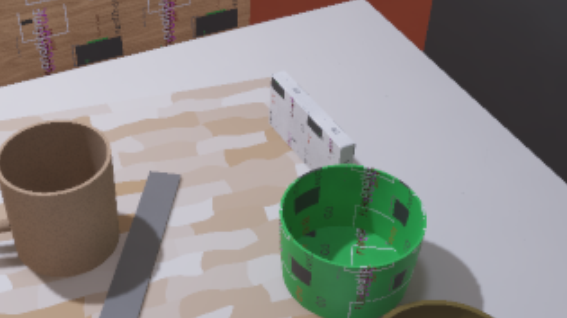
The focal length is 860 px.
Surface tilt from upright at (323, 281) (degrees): 4°
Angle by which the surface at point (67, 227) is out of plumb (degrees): 1°
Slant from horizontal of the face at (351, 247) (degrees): 0°
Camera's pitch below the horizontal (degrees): 41°
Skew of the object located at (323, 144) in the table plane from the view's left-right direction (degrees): 60°
